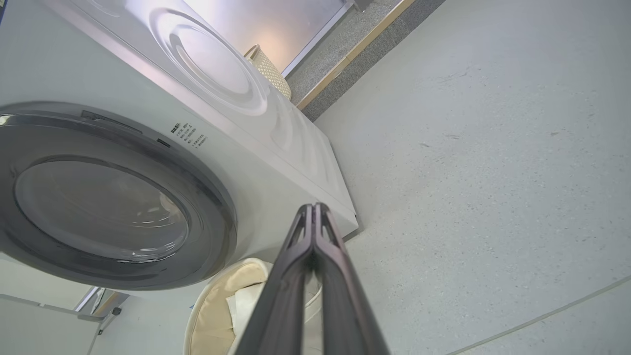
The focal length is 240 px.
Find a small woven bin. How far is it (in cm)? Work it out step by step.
Location: (268, 68)
Edges: (250, 49), (290, 89)
Apparent size = √((290 - 250)² + (89 - 49)²) = 57 px
True size ≈ 25.2 cm
Depth = focal length · true size / apparent size = 240 · 25.2 / 57 = 106.1 cm
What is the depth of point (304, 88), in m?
1.14
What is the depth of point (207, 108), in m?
0.41
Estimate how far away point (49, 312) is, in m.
1.67
